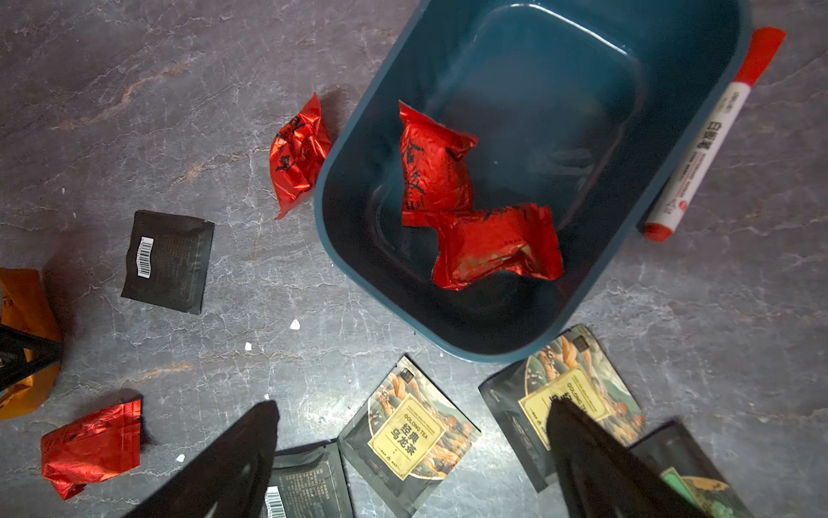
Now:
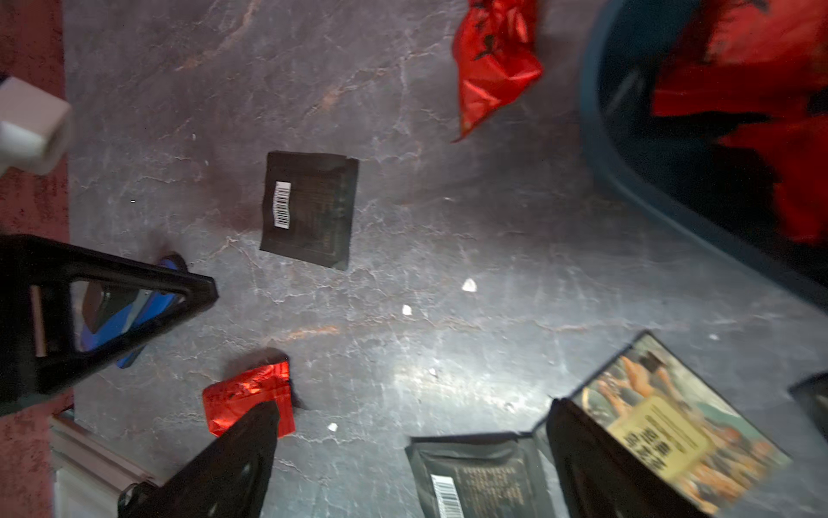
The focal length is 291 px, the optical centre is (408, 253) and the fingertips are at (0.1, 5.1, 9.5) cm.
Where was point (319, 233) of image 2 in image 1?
[177, 283]
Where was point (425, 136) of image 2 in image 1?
[266, 210]
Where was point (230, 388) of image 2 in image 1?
[72, 430]
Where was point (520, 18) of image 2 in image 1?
[316, 143]
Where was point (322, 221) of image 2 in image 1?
[179, 272]
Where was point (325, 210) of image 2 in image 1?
[182, 263]
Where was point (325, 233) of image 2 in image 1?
[182, 283]
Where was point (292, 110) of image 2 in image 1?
[160, 178]
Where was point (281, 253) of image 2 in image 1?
[141, 299]
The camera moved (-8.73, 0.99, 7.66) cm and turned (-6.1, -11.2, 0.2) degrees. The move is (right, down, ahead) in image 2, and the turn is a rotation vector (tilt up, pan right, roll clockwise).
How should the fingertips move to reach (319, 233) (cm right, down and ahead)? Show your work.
In image 1: (177, 283)
Lens distortion: small
Without the rotation = (177, 283) rotated by (6.1, 11.2, -0.2) degrees = (259, 251)
Disparity in x = 259 − 319 = -60 px
Pixels from centre = 259 − 408 = -149 px
Depth = (focal length × move right − pixels from centre × move ahead) ÷ disparity = (291 × (-8.73) − (-149) × 7.66) ÷ (-60) = (-2540.43 − (-1141.34)) ÷ (-60) = -1399.09 ÷ (-60) = 23.3 cm
Right of the camera ≈ -7.1 cm
Down from the camera ≈ -1.4 cm
Offset = (right, down, depth) − fingertips = (-7.1, -1.4, 23.3) − (0.1, 5.1, 9.5) = (-7.2, -6.5, 13.8) cm
Would closing now pinch that exact spot? no
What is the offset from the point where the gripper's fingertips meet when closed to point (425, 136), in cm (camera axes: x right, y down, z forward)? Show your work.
In image 1: (266, 210)
Lens distortion: small
Without the rotation = (266, 210) rotated by (6.1, 11.2, -0.2) degrees = (329, 182)
Disparity in x = 329 − 425 = -96 px
Pixels from centre = 329 − 408 = -79 px
Depth = (focal length × move right − pixels from centre × move ahead) ÷ disparity = (291 × (-8.73) − (-79) × 7.66) ÷ (-96) = (-2540.43 − (-605.14)) ÷ (-96) = -1935.29 ÷ (-96) = 20.2 cm
Right of the camera ≈ 1.2 cm
Down from the camera ≈ -7.5 cm
Offset = (right, down, depth) − fingertips = (1.2, -7.5, 20.2) − (0.1, 5.1, 9.5) = (1.1, -12.6, 10.7) cm
Would closing now pinch that exact spot? no
